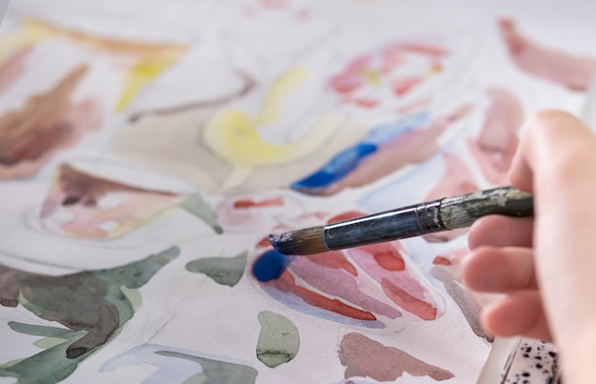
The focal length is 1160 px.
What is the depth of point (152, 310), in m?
0.44
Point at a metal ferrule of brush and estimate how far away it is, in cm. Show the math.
Location: (385, 226)
Edges: (324, 239), (440, 214)
Size in the image = sqrt((440 - 324)^2 + (239 - 214)^2) = 119 px
Real size ≈ 4.3 cm
Depth = focal length * real size / size in the image = 1160 * 4.3 / 119 = 41.9 cm
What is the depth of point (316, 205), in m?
0.50
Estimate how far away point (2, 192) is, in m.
0.51
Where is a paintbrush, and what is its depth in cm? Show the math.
Location: (407, 221)
Edges: (273, 246), (532, 198)
Size in the image = sqrt((532 - 273)^2 + (246 - 198)^2) = 263 px
Real size ≈ 9.3 cm
Depth = focal length * real size / size in the image = 1160 * 9.3 / 263 = 41.0 cm
